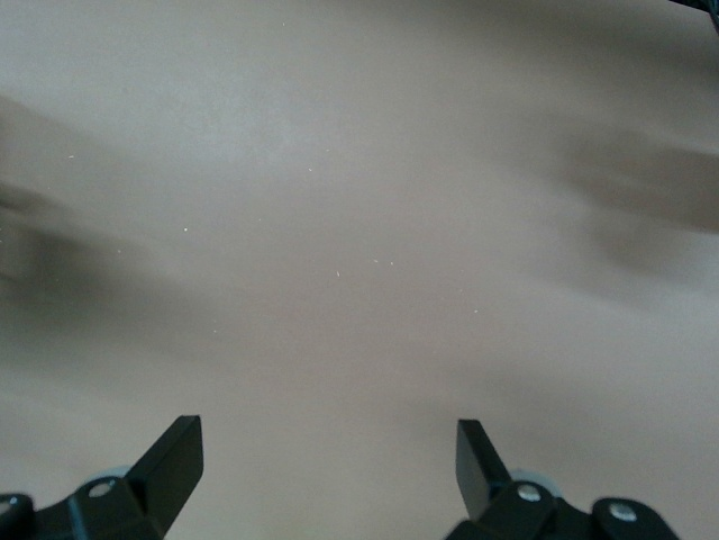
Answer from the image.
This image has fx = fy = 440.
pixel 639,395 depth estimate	58.4 centimetres.
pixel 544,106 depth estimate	54.4 centimetres.
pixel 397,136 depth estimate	56.1 centimetres.
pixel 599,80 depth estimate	53.6 centimetres.
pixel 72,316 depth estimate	62.1 centimetres.
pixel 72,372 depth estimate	63.3 centimetres.
